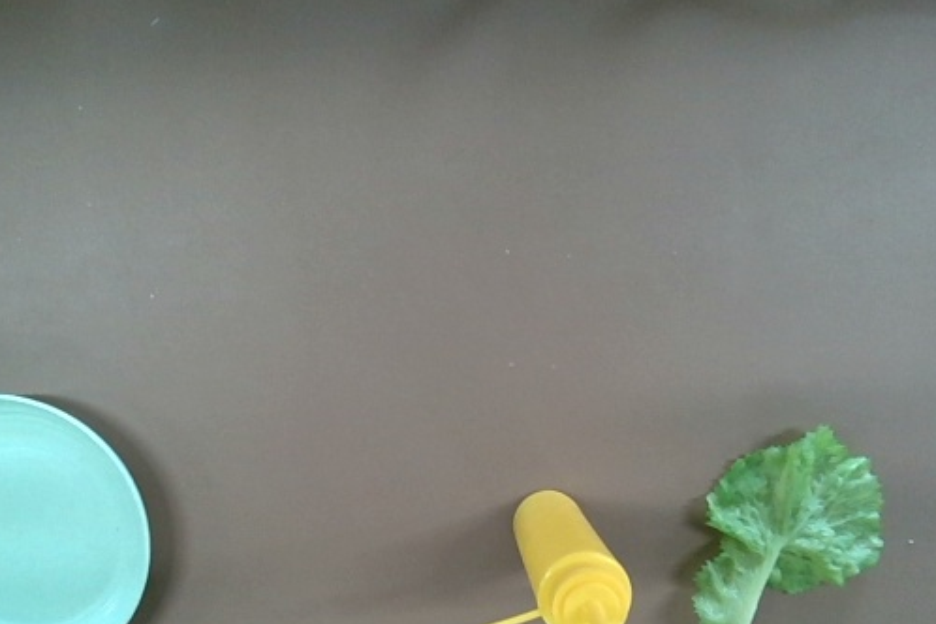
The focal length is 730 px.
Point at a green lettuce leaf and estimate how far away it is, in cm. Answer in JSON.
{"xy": [795, 510], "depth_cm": 48.6}
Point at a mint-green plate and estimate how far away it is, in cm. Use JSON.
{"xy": [6, 529], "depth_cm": 50.7}
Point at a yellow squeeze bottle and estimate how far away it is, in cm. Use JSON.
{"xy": [577, 577], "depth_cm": 36.4}
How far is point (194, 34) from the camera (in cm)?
46.7
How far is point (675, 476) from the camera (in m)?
0.50
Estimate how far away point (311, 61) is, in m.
0.47
